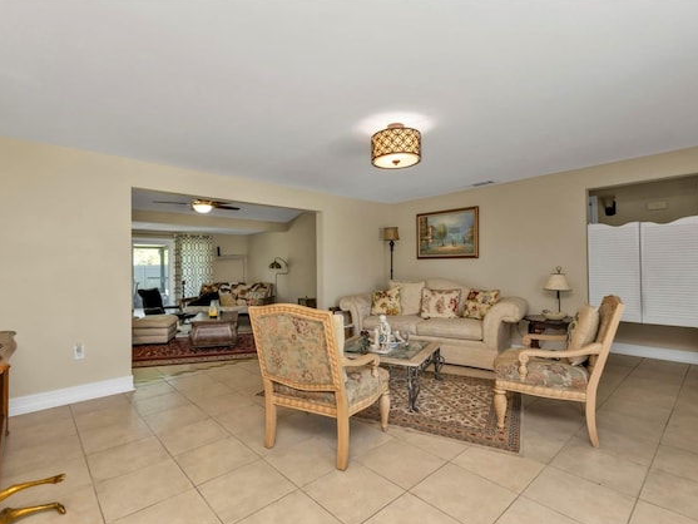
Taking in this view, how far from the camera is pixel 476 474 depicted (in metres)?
2.07

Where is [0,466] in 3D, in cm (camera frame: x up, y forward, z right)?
(-128, 211, -218)

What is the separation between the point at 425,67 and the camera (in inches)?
78.6

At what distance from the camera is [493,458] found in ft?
7.35

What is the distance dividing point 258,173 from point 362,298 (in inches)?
92.8

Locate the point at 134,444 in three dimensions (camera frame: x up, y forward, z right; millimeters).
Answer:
(-1287, 2406, -1514)

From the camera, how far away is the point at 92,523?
1.65 meters

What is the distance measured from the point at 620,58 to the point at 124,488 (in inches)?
144

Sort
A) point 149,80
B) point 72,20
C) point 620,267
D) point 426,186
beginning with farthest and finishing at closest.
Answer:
point 426,186 → point 620,267 → point 149,80 → point 72,20

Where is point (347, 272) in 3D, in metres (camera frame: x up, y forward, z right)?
(-0.18, 5.72, -0.03)

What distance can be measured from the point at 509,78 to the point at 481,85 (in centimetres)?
16

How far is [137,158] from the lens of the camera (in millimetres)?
3516

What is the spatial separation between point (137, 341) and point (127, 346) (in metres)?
2.13

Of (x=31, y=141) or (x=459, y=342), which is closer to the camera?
(x=31, y=141)

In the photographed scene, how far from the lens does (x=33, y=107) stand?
93.4 inches

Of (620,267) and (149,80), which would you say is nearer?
(149,80)

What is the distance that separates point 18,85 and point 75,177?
128 cm

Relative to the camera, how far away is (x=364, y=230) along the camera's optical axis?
236 inches

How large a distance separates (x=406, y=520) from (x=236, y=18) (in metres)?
2.48

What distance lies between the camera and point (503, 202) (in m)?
5.04

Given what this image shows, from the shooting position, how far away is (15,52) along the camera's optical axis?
1.75 m

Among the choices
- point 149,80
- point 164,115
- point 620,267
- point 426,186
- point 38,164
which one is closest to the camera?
point 149,80
